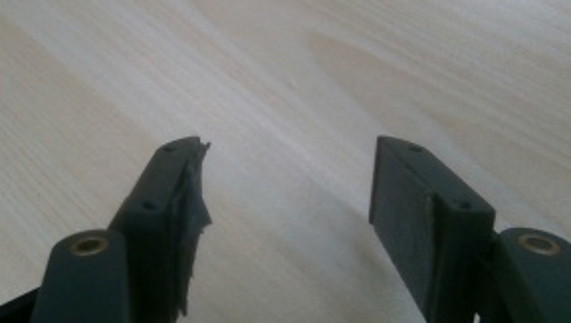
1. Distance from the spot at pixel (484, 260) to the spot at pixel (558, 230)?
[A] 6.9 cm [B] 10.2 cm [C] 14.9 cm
A
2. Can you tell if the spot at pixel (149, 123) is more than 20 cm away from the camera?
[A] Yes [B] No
B
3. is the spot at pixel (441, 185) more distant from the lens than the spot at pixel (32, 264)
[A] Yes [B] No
B
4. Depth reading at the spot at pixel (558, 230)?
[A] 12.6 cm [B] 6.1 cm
A
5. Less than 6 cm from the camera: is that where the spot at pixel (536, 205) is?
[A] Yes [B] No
B
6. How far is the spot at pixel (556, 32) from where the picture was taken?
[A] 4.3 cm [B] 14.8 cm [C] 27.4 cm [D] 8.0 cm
B
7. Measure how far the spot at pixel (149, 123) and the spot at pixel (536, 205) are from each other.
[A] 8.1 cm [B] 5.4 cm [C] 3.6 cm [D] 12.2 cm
D
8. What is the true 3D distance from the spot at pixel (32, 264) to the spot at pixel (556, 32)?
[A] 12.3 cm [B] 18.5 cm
B
